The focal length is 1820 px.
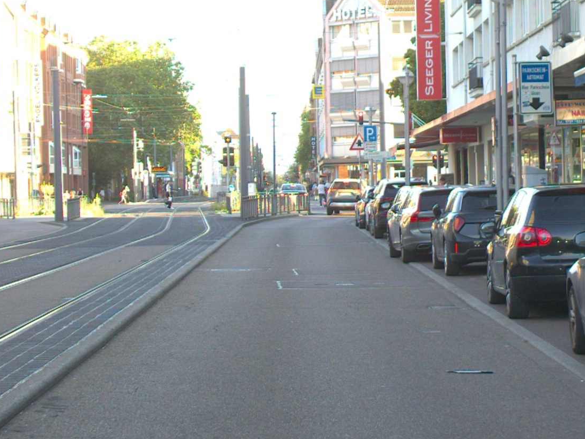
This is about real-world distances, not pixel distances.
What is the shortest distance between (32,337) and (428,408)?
6.26 meters

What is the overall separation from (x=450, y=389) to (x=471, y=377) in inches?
37.0

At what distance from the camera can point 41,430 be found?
11479 millimetres

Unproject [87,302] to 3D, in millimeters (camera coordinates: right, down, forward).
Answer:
(-2597, 1046, 23171)

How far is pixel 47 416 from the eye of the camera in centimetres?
1219

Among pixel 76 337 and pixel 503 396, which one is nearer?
pixel 503 396

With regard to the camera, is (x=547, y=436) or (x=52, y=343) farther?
(x=52, y=343)

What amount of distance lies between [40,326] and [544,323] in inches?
213

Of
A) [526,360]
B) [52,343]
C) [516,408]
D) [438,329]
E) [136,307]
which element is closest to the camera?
[516,408]

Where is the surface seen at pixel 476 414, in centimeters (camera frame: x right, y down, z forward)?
(125, 131, 1230)

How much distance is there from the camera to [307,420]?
11.8 meters

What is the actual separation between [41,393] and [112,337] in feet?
16.1

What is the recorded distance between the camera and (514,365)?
15.6 m

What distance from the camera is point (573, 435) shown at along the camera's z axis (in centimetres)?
1127

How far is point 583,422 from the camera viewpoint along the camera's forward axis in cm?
1183

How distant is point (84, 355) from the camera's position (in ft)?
51.8

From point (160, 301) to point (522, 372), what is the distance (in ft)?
28.2

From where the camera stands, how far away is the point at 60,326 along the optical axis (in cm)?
1909

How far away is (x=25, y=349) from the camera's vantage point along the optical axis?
16.6 m

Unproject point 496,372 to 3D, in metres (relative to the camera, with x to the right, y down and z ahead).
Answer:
(1.68, 1.25, 15.01)

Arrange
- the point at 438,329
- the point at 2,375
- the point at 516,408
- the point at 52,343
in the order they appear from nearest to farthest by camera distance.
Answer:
the point at 516,408 < the point at 2,375 < the point at 52,343 < the point at 438,329

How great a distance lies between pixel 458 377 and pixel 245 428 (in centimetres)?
342

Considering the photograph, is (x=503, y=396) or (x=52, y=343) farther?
(x=52, y=343)
